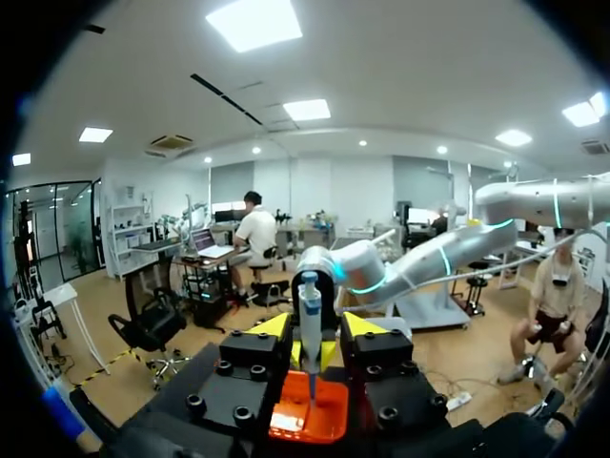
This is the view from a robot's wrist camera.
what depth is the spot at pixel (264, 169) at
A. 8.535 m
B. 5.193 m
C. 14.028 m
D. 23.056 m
B. 5.193 m
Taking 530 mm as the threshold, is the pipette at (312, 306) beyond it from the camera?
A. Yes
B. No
B. No
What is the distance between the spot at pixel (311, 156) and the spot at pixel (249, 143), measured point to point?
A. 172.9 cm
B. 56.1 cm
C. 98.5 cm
A. 172.9 cm
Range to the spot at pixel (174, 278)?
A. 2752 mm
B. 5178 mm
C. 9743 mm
A. 2752 mm
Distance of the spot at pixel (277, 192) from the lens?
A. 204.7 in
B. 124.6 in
A. 204.7 in
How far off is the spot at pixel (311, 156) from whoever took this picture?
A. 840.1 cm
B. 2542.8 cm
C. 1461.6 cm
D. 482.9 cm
D. 482.9 cm
